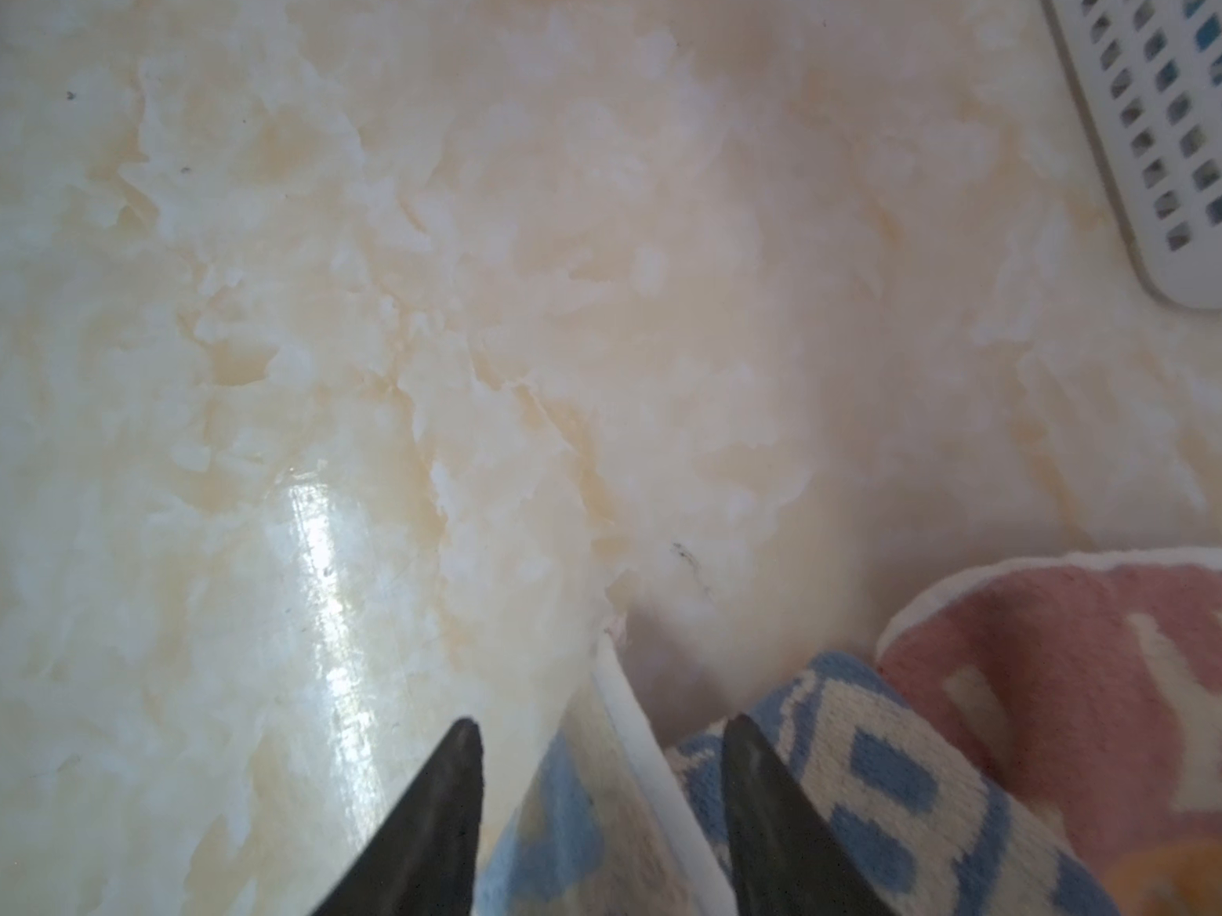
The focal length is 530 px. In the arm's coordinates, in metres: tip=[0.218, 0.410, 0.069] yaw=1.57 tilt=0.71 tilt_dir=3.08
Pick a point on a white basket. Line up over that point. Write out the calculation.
White basket: pixel (1212, 65)
Spot straight below the gripper: (584, 687)
Gap right in the image ≈ 0.176 m
Gap up in the image ≈ 0.158 m
Image right, in the arm's axes = (cos(yaw), sin(yaw)) = (cos(1.57), sin(1.57)) = (0.001, 1.000)
Image up, in the arm's axes = (-sin(yaw), cos(yaw)) = (-1.000, 0.001)
Move = gap right × image right + gap up × image up = 0.176 × (0.001, 1.000) + 0.158 × (-1.000, 0.001) = (-0.158, 0.176) m
Target = tip + move = (0.218, 0.410) + (-0.158, 0.176) = (0.060, 0.586) m
Length of the move = √((-0.158)² + 0.176²) = 0.237 m
Already lined up (within 0.02 m)? 0.237 ≥ 0.02, so no
